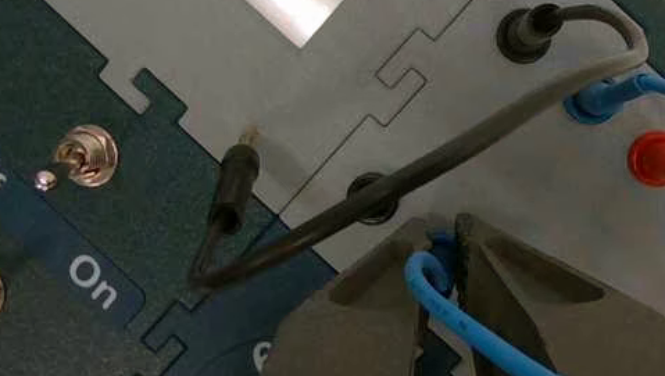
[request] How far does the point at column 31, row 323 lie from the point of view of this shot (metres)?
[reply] 0.183 m
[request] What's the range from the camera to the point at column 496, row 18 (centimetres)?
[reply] 14.3 cm
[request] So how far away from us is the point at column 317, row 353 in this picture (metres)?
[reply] 0.077 m
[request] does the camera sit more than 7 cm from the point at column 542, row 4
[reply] yep
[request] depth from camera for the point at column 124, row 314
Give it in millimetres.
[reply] 176 mm
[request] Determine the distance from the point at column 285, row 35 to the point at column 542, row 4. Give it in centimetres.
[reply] 6.7 cm
